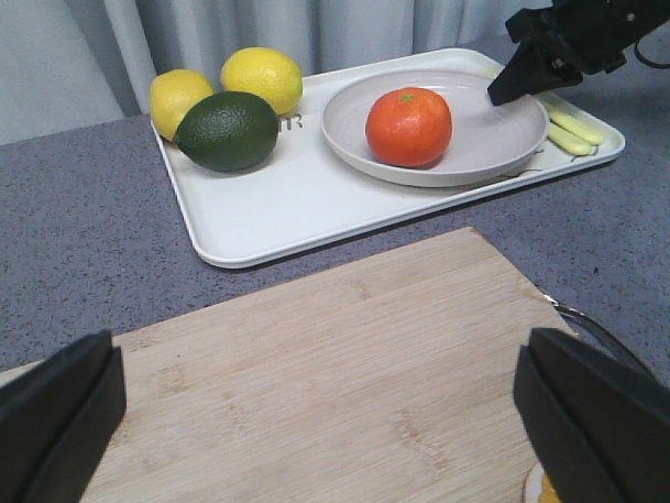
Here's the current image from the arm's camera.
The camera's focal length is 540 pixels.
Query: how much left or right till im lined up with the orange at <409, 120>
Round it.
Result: right: 3 in
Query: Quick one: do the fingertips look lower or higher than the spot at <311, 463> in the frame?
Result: higher
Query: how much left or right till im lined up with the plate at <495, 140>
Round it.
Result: right: 7 in
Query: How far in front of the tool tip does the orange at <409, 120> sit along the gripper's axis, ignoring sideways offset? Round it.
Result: 13 in
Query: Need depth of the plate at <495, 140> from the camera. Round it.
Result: 19 in
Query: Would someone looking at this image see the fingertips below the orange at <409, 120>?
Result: yes
